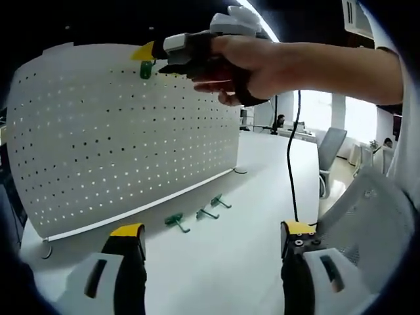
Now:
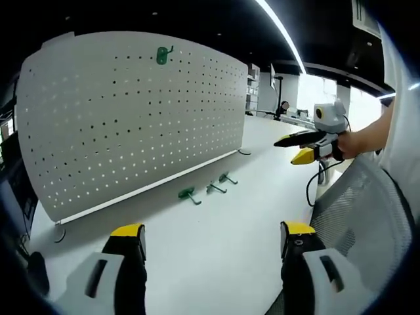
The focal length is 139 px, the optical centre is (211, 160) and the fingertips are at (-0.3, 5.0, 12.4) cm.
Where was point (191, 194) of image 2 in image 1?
[179, 221]
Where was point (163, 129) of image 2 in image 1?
[157, 148]
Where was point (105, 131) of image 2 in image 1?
[98, 149]
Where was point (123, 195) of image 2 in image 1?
[112, 216]
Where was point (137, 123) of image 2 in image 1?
[131, 141]
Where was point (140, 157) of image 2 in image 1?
[134, 177]
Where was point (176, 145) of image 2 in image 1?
[171, 164]
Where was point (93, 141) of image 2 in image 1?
[86, 158]
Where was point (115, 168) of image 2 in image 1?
[108, 188]
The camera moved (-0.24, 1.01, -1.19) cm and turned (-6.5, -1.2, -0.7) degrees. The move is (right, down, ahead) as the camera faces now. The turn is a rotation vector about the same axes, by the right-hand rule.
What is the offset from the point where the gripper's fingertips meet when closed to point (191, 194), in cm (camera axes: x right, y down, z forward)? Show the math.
In image 1: (179, 221)
Lens distortion: small
Corrected for the turn = (179, 221) rotated by (6.5, 1.2, 0.7) degrees = (183, 202)
Shift in x = 183 − 191 = -8 px, too small to triangulate
Estimated depth ≈ 32.1 cm
Right of the camera ≈ -4.8 cm
Down from the camera ≈ 8.0 cm
Offset = (right, down, depth) − fingertips = (-4.8, 8.0, 32.1) − (-0.3, 5.0, 12.4) = (-4.5, 3.0, 19.7) cm
Between the fingers? no
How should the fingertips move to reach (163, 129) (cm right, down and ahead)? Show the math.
In image 1: (157, 148)
Lens distortion: small
Corrected for the turn = (157, 148) rotated by (6.5, 1.2, 0.7) degrees = (160, 131)
Shift in x = 160 − 163 = -3 px, too small to triangulate
Estimated depth ≈ 30.5 cm
Right of the camera ≈ -11.4 cm
Down from the camera ≈ -7.2 cm
Offset = (right, down, depth) − fingertips = (-11.4, -7.2, 30.5) − (-0.3, 5.0, 12.4) = (-11.1, -12.2, 18.1) cm
Between the fingers? no
